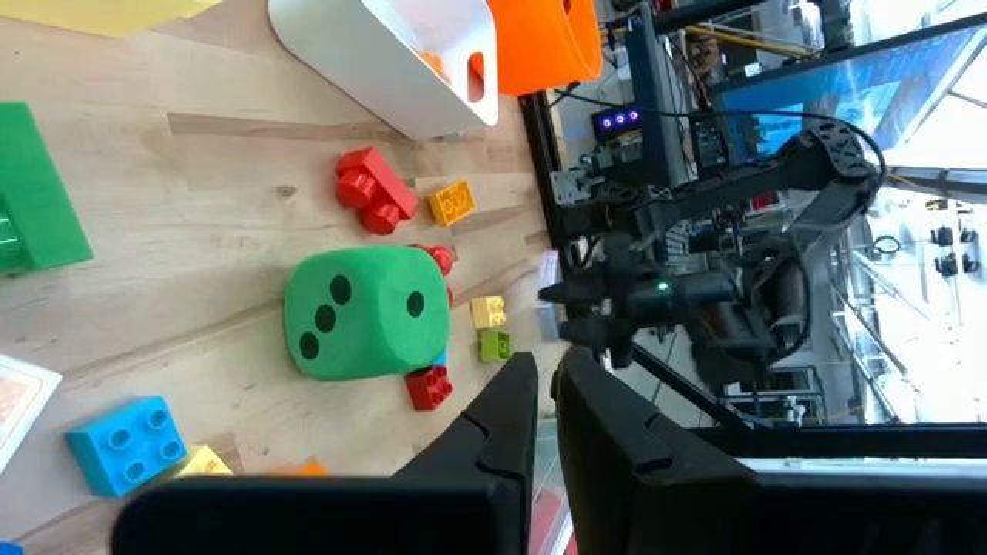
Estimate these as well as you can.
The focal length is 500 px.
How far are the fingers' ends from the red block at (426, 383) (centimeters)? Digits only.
32
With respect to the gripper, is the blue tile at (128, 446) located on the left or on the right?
left
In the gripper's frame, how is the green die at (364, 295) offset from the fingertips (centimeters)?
left: 9 / down: 5 / forward: 17
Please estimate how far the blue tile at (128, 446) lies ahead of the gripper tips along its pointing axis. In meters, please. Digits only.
0.08
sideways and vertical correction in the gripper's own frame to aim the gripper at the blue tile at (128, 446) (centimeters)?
left: 17 / down: 8
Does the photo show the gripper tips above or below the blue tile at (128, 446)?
Above.
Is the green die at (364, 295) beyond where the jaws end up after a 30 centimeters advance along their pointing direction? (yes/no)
No.
